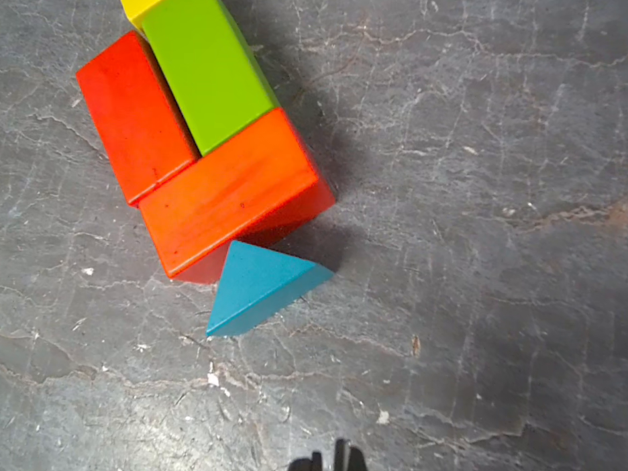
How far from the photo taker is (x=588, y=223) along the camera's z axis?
0.493 ft

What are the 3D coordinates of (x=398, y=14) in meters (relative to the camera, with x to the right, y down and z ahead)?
(0.034, -0.082, 0.180)

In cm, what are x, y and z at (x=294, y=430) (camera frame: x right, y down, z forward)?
(-0.7, 6.5, 16.1)

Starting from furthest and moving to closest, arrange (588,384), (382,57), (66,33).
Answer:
(66,33) > (382,57) > (588,384)

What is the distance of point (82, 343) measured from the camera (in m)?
0.19

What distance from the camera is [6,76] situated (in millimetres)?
225

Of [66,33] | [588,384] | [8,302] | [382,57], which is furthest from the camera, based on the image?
[66,33]

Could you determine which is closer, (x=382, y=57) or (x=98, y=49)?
(x=382, y=57)

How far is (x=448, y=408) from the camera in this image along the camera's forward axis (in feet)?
0.49

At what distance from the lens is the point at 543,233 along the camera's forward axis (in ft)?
0.50

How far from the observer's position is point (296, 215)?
16.0cm

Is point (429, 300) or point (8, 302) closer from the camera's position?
point (429, 300)

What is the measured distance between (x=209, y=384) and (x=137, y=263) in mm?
57

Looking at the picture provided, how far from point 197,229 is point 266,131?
0.126 ft

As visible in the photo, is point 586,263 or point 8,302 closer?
point 586,263

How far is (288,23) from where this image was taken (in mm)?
191

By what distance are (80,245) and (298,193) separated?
11.0cm

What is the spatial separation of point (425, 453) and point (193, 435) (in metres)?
0.09

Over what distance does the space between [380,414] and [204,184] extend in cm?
9.5

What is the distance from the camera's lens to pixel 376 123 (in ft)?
0.57

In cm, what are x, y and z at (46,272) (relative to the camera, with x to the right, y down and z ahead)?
(-11.8, 1.5, 19.9)

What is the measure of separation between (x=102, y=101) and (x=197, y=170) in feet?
0.16

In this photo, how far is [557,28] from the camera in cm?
16.4
